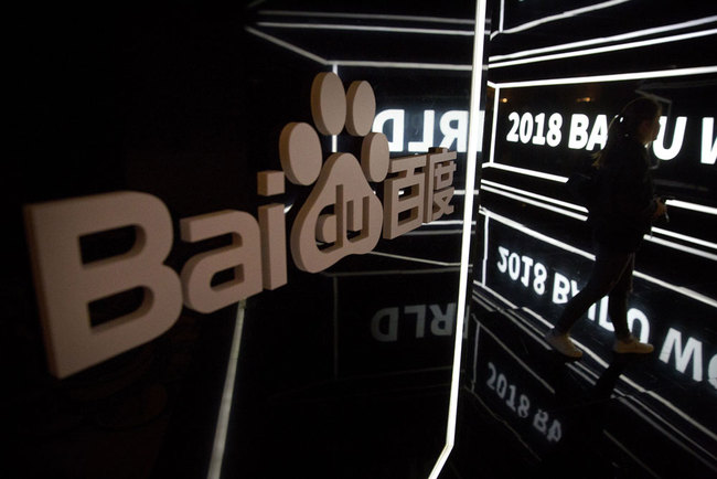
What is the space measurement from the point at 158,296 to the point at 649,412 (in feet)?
8.61

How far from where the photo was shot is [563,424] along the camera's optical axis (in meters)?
2.29

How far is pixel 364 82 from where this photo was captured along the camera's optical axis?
4.47 feet

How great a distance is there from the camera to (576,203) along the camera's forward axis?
5016 millimetres

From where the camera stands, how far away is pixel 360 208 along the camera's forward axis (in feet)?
4.75

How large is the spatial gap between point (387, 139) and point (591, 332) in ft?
8.37

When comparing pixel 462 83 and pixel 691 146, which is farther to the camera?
pixel 691 146

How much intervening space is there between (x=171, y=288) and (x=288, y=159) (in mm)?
440

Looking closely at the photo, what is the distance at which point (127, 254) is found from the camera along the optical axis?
2.74ft

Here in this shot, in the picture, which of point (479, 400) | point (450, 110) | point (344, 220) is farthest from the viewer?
point (479, 400)

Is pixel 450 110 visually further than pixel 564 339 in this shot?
No

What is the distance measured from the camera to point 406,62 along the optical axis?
1.77 m

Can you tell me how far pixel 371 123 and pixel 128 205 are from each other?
856 mm

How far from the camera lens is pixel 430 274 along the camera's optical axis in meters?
3.93

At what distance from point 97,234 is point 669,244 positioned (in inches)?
182

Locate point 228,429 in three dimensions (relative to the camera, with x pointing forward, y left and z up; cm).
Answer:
(177, 53, -77)

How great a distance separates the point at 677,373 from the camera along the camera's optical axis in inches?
107

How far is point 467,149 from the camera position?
5.66 feet

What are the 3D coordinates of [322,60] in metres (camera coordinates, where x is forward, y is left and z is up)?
(1.32, 0.11, 0.54)

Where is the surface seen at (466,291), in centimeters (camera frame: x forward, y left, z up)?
(184, -45, -22)

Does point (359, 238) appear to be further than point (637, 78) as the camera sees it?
No

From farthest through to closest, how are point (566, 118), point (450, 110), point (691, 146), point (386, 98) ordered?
1. point (566, 118)
2. point (691, 146)
3. point (450, 110)
4. point (386, 98)

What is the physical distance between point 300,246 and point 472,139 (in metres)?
0.88
